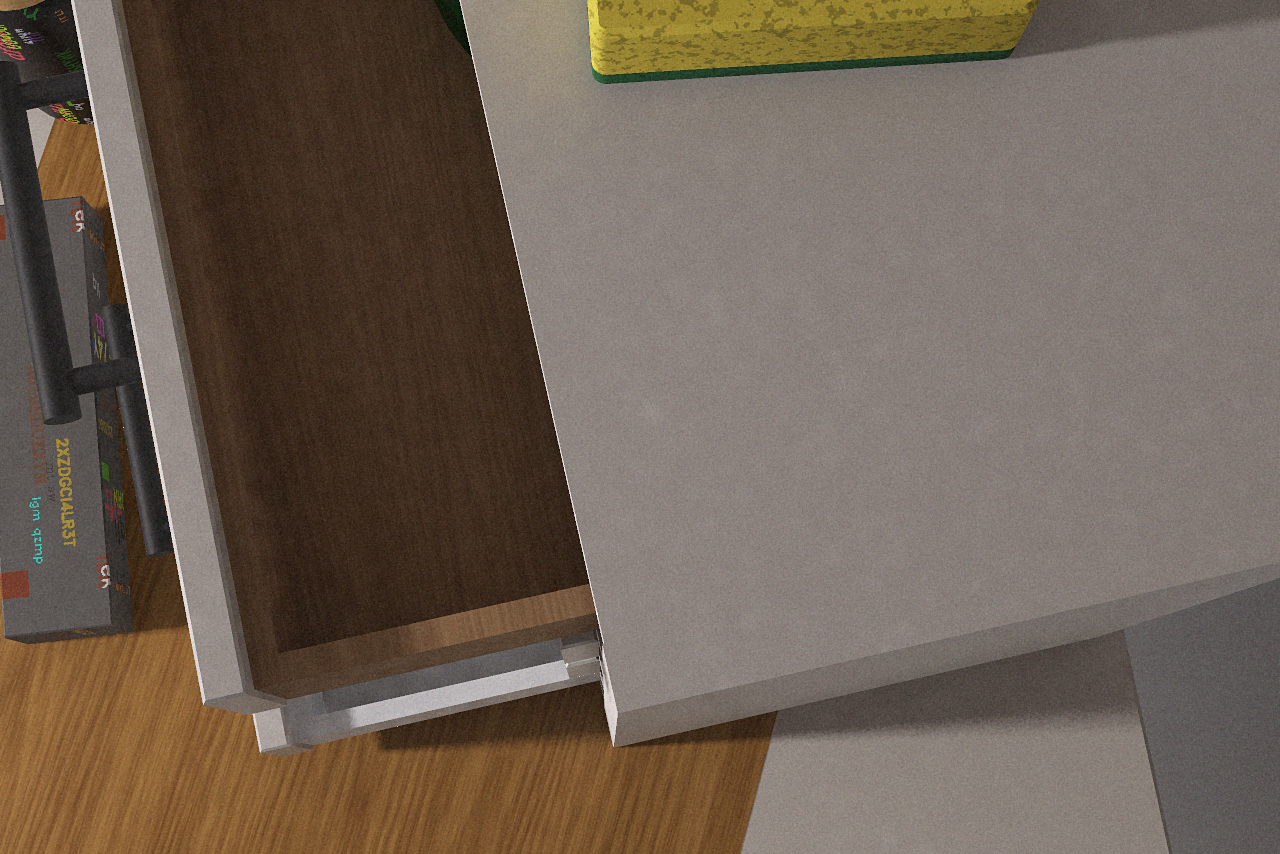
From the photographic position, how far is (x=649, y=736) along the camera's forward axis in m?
0.821

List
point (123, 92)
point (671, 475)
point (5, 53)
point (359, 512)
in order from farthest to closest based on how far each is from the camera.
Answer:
1. point (5, 53)
2. point (359, 512)
3. point (123, 92)
4. point (671, 475)

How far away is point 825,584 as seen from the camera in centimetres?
51.7

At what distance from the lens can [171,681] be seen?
34.69 inches

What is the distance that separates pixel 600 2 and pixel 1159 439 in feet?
0.598

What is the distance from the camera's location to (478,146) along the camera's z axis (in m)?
0.626

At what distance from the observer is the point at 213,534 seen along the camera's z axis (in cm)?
53.7

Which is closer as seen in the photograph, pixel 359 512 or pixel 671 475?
pixel 671 475

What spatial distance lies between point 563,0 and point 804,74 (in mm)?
68

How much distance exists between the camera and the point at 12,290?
87.3 cm

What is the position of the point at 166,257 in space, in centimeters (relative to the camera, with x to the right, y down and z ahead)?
(-13.0, -4.6, 55.4)

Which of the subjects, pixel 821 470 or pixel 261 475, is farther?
pixel 261 475

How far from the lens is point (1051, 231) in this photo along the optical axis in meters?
0.534

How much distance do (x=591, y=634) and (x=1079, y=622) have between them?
15.3 cm

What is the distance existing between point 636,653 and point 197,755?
0.419 metres

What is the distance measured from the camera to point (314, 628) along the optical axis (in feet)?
1.964

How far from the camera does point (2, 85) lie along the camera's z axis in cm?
58.7

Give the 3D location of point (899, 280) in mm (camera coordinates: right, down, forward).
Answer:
(68, -38, 531)

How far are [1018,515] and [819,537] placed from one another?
0.170 ft

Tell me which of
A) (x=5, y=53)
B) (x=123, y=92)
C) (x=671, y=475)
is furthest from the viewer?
(x=5, y=53)

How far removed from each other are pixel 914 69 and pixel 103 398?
462 mm

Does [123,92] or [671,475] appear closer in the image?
[671,475]

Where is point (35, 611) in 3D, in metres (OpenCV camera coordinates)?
(-0.253, 0.077, 0.848)
